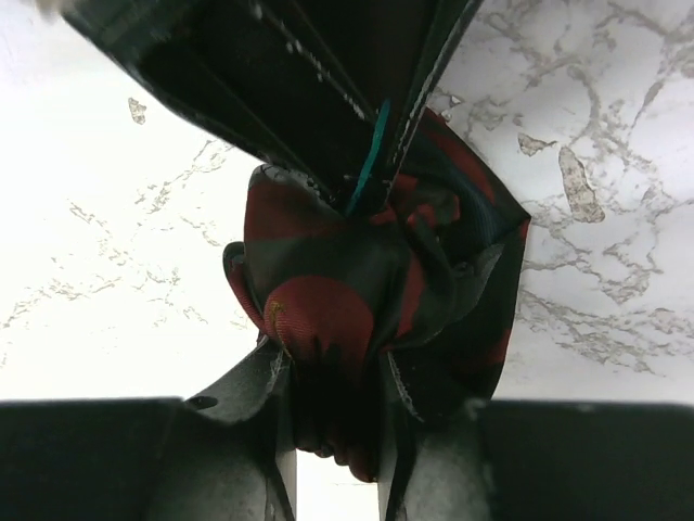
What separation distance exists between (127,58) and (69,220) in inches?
6.10

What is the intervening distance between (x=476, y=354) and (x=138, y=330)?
0.481ft

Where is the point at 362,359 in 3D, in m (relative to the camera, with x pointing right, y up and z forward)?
(0.004, -0.024, 0.105)

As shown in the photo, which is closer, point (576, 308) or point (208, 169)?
point (576, 308)

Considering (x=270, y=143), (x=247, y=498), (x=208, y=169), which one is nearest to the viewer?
(x=247, y=498)

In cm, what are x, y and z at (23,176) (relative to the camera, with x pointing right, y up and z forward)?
(-14.6, 3.8, 19.0)

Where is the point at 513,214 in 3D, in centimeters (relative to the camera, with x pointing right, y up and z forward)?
(5.6, 1.6, 14.1)

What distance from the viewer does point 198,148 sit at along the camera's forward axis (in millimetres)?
167

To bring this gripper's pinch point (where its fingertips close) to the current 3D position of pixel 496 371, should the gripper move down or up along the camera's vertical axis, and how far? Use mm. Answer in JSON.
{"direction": "down", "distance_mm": 19}

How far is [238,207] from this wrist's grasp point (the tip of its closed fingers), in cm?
6.1

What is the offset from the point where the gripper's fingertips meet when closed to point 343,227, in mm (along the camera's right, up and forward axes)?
(1, 30, -36)

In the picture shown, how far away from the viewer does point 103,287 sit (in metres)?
0.19

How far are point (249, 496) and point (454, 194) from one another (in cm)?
10.5

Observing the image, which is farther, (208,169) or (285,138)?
(208,169)

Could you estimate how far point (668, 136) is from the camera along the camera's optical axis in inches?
5.09

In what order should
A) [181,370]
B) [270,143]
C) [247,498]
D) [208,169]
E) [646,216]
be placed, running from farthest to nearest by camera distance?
[181,370] → [208,169] → [646,216] → [270,143] → [247,498]

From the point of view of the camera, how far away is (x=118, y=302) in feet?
0.63

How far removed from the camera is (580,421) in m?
0.03

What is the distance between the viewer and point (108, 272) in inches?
7.46

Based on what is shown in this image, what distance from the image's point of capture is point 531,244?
145 millimetres

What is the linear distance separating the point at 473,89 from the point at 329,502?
0.579 feet

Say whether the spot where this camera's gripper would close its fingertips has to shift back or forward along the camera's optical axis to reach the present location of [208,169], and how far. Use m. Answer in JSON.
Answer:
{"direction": "forward", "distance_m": 0.019}

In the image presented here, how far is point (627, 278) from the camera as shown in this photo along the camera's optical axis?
5.51 inches

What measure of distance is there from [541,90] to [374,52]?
80 millimetres

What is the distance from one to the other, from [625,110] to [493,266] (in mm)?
62

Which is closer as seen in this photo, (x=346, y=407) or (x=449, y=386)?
(x=449, y=386)

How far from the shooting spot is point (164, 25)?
0.06m
